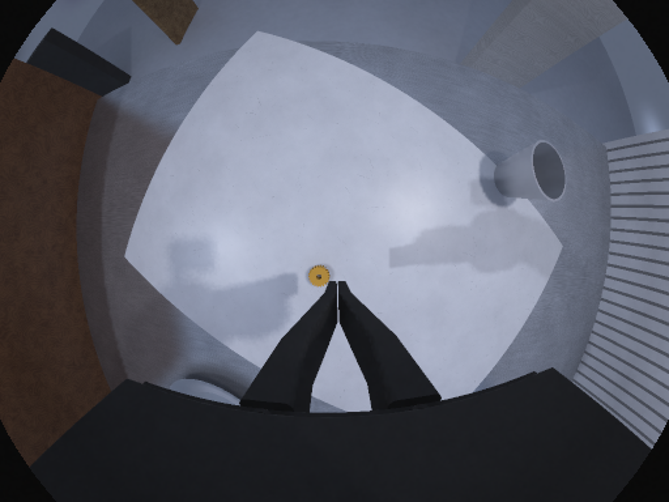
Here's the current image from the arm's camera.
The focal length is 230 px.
[request] Tell me how far it is between the gear at (x=316, y=279) and the cup at (x=523, y=177).
[A] 20.3 in [B] 10.7 in
[reply] B
[request] In this picture, how far from the camera is the cup at (x=523, y=177)?
[A] 7.6 in [B] 4.0 in [C] 14.7 in
[reply] A
[request] Estimate the camera's range to the gear at (x=316, y=279).
[A] 10.5 in [B] 21.4 in
[reply] A
